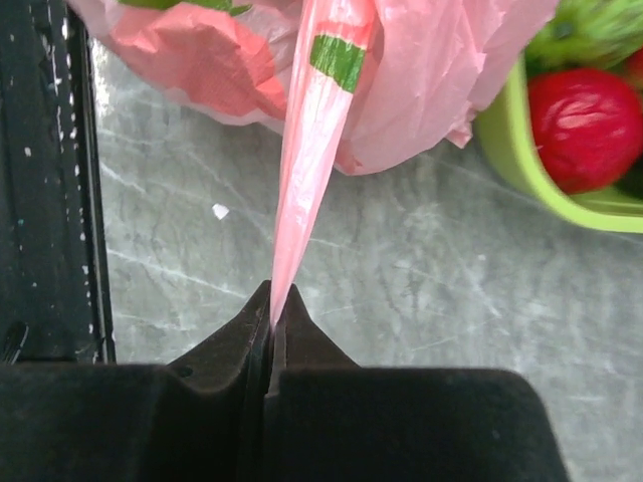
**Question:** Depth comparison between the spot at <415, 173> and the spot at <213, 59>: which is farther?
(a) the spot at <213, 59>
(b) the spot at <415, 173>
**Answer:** (b) the spot at <415, 173>

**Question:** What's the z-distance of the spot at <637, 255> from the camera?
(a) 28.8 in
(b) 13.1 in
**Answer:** (b) 13.1 in

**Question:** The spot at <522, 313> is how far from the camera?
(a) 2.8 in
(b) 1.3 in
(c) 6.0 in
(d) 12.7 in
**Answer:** (d) 12.7 in

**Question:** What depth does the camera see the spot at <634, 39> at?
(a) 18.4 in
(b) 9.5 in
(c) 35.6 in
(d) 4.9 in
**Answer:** (b) 9.5 in

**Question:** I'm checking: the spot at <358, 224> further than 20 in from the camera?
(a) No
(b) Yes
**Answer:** (a) No

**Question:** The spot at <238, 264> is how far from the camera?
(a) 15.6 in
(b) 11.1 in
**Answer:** (b) 11.1 in

